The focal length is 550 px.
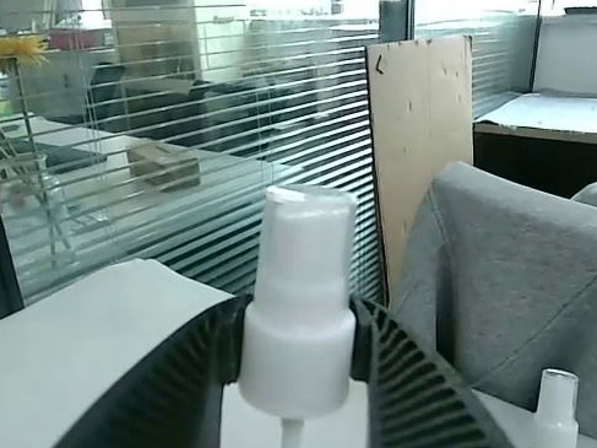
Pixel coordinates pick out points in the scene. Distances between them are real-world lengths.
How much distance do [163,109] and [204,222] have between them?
196mm

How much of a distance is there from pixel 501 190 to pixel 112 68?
555 mm

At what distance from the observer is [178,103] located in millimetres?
855

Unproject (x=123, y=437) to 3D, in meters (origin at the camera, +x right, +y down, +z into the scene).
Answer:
(-0.026, 0.032, 0.084)

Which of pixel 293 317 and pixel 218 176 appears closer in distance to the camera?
pixel 293 317

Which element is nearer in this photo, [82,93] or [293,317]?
[293,317]

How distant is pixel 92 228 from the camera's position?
791 millimetres

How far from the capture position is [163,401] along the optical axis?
0.305 feet

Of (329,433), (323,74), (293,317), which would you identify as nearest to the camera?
(293,317)

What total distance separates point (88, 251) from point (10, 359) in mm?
225

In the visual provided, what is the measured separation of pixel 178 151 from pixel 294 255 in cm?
78.3

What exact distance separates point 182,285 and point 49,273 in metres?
0.194

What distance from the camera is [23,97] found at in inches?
27.05

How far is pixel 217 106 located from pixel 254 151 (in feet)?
0.374

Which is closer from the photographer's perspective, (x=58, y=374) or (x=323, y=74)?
(x=58, y=374)

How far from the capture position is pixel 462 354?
1.736ft

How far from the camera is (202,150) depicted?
90.4cm

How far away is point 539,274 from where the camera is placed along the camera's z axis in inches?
17.75

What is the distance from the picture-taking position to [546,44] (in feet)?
6.464

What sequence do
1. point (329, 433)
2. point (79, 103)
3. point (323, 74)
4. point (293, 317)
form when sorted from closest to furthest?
point (293, 317) → point (329, 433) → point (79, 103) → point (323, 74)

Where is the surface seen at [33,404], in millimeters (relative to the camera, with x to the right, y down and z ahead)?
(-244, 166, 520)

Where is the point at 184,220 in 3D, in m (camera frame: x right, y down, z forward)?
(-0.184, -0.006, 0.899)

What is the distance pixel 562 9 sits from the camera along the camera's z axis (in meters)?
1.922
